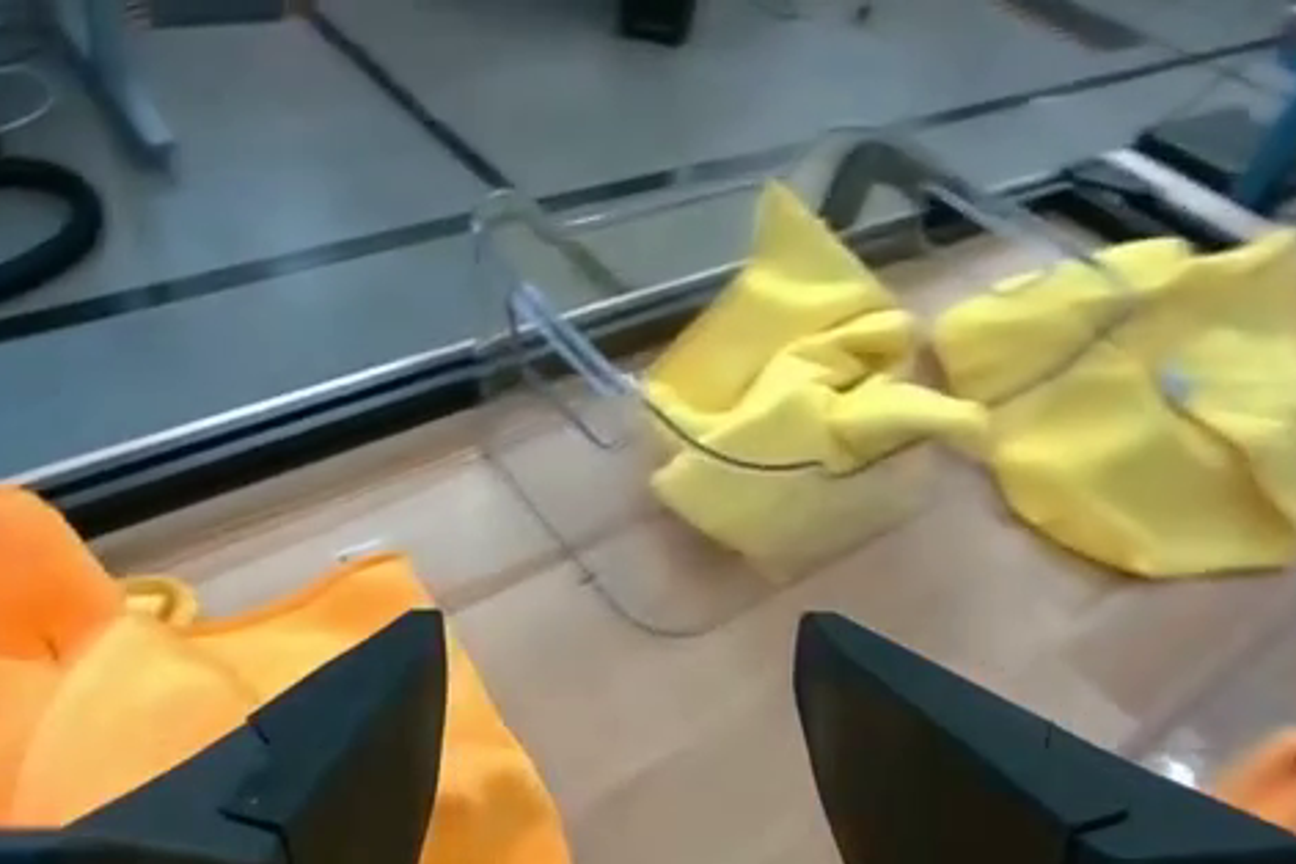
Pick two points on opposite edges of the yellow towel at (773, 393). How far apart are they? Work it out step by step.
Physical size ≈ 11.8 cm
Edge pixels: (699, 317), (887, 511)
Apparent size = sqrt((887 - 699)^2 + (511 - 317)^2) = 270 px
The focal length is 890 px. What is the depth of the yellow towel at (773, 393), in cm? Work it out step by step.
Distance from the camera = focal length * physical size / apparent size = 890 * 11.8 / 270 = 38.9 cm
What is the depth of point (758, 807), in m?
0.309
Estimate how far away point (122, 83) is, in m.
2.091
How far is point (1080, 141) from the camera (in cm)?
295.6
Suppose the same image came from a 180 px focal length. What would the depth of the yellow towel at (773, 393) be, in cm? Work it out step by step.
Distance from the camera = focal length * physical size / apparent size = 180 * 11.8 / 270 = 7.9 cm
